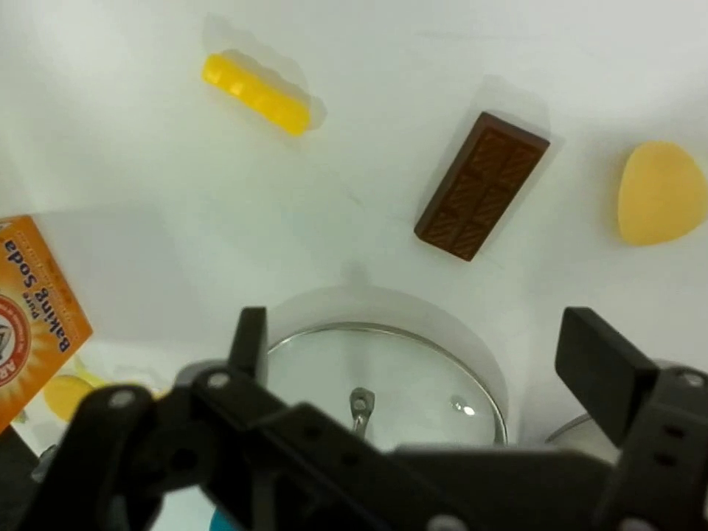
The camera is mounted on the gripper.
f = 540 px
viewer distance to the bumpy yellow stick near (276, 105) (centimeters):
25
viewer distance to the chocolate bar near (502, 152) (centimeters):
24
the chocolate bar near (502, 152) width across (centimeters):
3
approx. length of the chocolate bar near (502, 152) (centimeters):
7
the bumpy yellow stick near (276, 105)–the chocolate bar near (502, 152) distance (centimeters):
10
